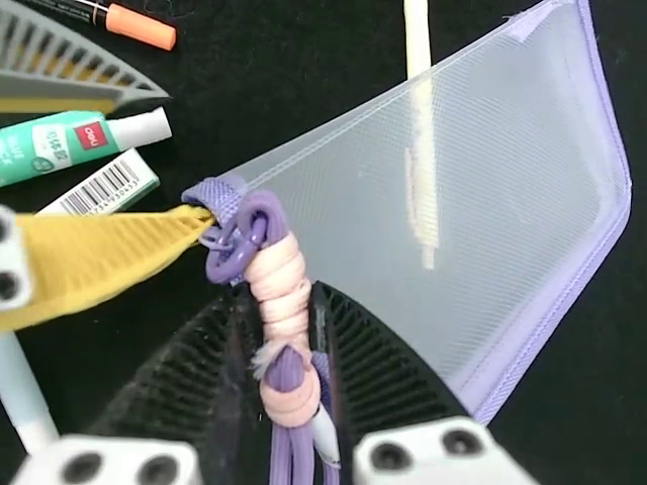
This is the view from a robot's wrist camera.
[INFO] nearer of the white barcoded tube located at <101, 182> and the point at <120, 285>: the point at <120, 285>
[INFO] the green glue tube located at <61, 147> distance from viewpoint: 16.8 cm
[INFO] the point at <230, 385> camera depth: 9.5 cm
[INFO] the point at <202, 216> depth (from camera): 13.1 cm
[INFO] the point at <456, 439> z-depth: 7.8 cm
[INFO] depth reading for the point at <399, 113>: 22.1 cm
